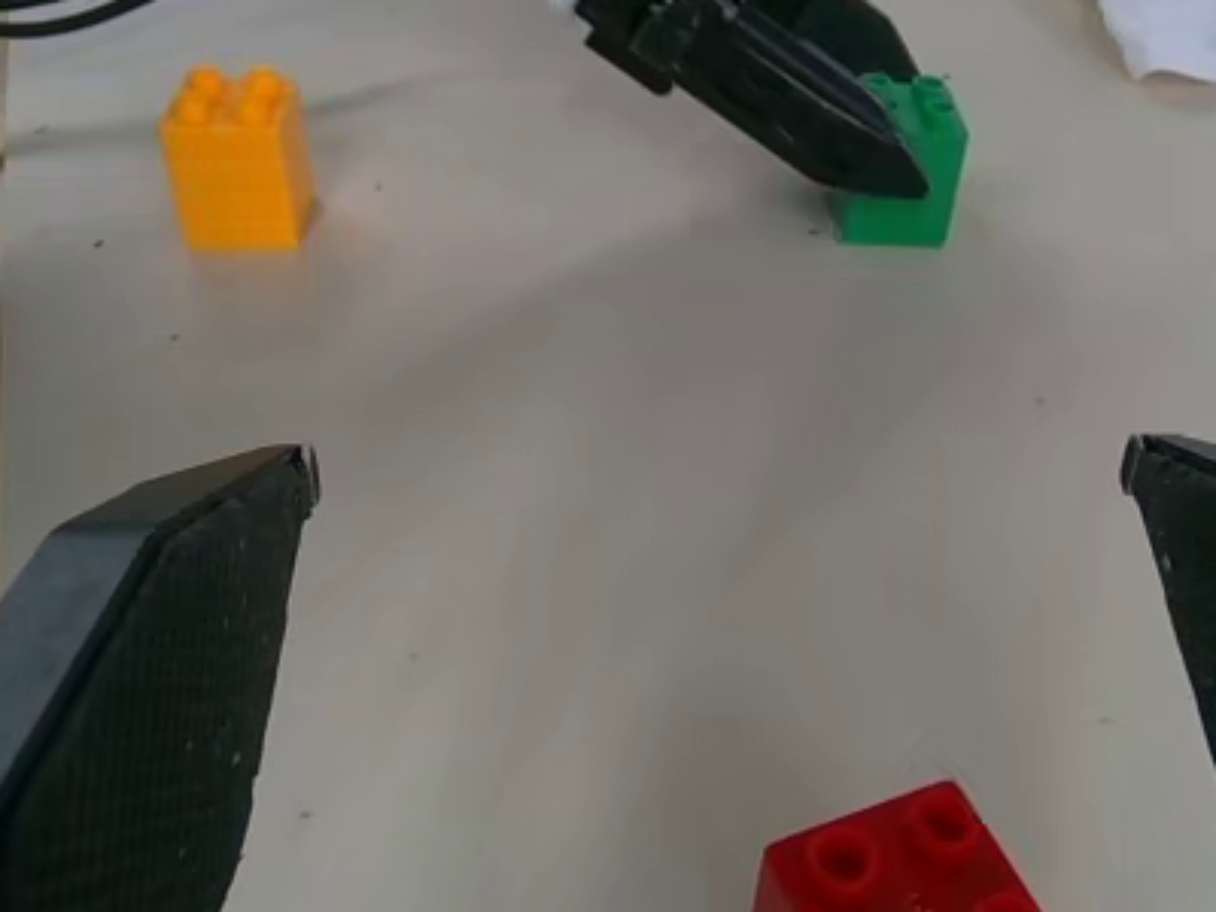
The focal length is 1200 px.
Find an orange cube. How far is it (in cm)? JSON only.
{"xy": [235, 135], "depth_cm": 31.3}
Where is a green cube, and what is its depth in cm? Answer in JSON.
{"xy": [922, 104], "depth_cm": 33.7}
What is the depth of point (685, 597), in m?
0.246
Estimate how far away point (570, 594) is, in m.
0.246
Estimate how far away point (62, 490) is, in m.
0.261
